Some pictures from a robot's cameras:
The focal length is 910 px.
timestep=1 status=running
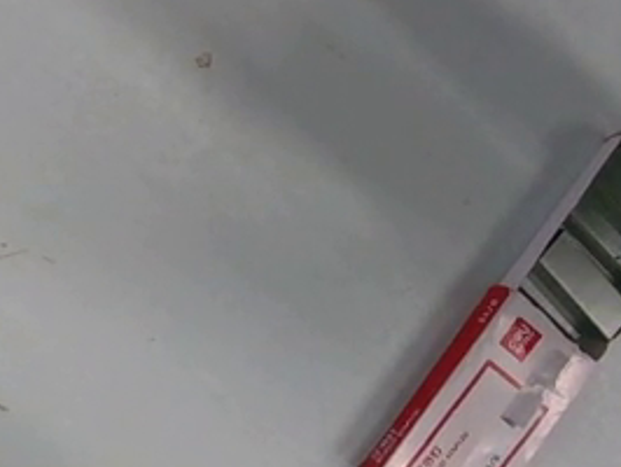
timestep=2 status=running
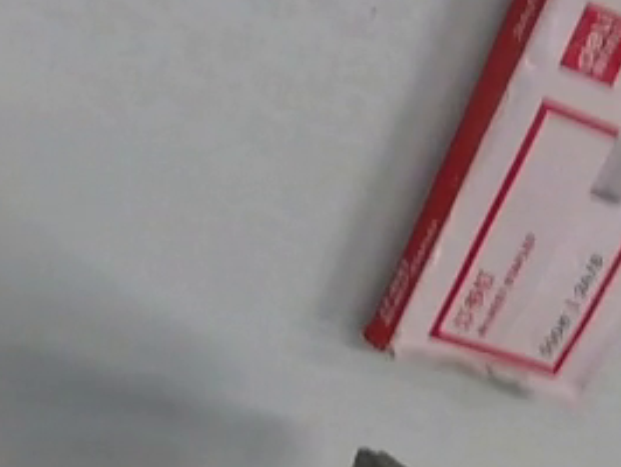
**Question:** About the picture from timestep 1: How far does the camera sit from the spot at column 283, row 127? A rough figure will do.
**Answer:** 25 centimeters

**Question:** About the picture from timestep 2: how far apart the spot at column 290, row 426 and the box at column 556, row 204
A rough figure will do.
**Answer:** 6 centimeters

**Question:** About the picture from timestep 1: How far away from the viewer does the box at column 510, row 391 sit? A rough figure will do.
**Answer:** 27 centimeters

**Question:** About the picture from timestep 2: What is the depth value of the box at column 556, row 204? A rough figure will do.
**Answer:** 16 centimeters

